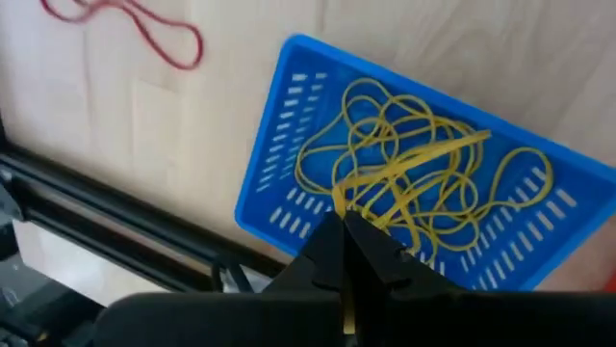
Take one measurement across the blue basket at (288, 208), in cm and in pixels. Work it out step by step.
Real span ≈ 15.1 cm
Edges: (258, 128), (565, 257)
Apparent span = sqrt((565 - 258)^2 + (257 - 128)^2) = 333 px
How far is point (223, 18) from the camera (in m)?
0.201
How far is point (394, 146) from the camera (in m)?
0.194
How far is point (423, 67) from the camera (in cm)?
17.6
